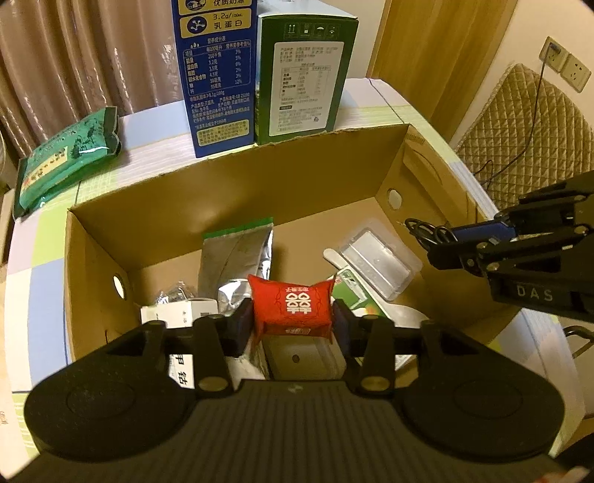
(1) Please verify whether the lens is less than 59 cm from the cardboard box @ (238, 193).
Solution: Yes
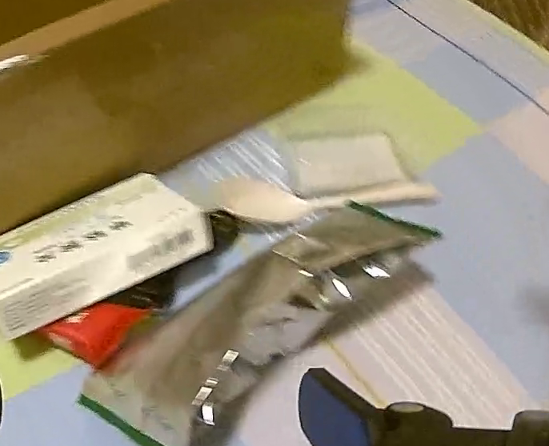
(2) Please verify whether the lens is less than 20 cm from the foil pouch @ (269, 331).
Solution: No
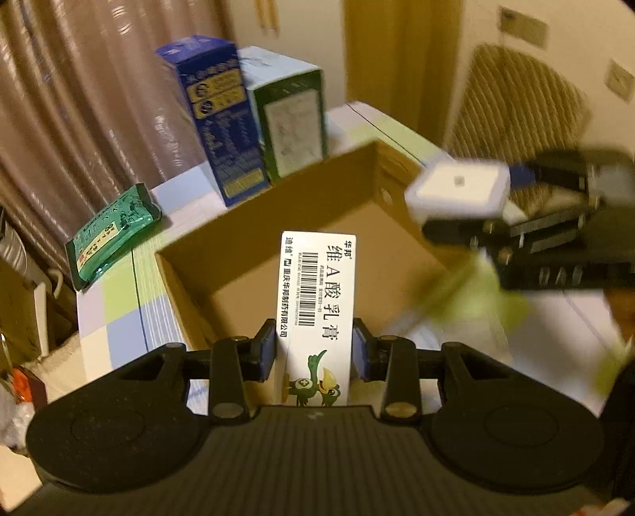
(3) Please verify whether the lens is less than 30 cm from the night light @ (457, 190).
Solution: Yes
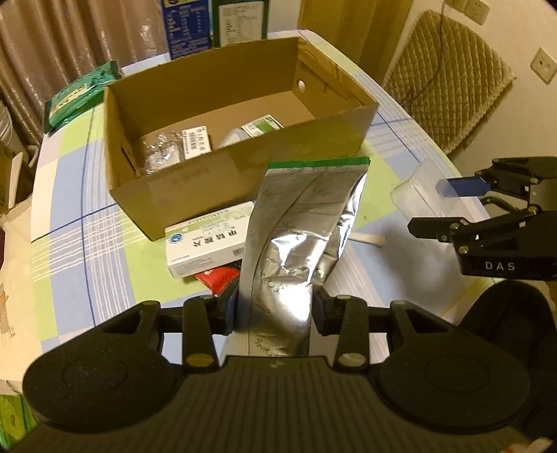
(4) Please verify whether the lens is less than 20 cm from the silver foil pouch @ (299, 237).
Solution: Yes
